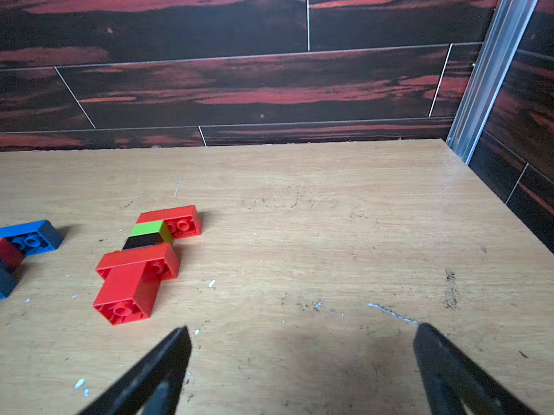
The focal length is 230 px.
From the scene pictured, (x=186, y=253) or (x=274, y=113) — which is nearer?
(x=186, y=253)

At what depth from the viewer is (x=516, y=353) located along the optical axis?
16.3 cm

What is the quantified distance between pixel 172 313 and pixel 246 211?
14.3cm

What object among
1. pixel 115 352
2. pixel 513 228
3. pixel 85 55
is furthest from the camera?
pixel 85 55

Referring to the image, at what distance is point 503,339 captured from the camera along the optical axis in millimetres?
171

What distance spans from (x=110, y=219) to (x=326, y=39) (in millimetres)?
406

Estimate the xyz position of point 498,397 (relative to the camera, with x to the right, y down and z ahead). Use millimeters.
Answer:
(58, 47, 56)

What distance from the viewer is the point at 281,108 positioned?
0.44 m

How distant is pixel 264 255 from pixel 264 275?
2.5 cm

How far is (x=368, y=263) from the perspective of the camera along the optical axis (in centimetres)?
24.0

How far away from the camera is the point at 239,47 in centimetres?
38.7

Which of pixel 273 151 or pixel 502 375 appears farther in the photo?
pixel 273 151

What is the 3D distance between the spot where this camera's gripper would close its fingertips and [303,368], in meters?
0.11

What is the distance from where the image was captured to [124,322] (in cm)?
22.5

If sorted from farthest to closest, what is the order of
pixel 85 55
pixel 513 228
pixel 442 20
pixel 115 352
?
pixel 85 55 → pixel 442 20 → pixel 513 228 → pixel 115 352

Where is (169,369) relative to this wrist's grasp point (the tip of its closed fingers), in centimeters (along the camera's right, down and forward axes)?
(-4.9, 0.8, -0.2)

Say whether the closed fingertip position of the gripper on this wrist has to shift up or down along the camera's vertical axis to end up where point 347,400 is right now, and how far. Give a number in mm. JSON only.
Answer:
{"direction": "down", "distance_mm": 76}

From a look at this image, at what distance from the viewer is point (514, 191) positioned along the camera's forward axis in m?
0.31

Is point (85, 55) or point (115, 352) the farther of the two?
point (85, 55)

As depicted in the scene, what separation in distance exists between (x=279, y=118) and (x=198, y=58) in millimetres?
165

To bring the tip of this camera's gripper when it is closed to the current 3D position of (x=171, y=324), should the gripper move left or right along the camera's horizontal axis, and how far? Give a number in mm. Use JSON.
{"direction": "left", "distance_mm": 102}

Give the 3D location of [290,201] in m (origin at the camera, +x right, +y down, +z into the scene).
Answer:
(0.021, -0.008, 0.330)

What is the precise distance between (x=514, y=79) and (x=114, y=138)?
718 millimetres

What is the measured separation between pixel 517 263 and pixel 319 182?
0.25 meters

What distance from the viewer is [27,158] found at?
52.2 cm

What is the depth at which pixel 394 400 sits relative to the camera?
0.508 feet

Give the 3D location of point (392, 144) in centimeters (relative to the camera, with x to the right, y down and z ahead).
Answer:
(22.2, -11.1, 42.5)
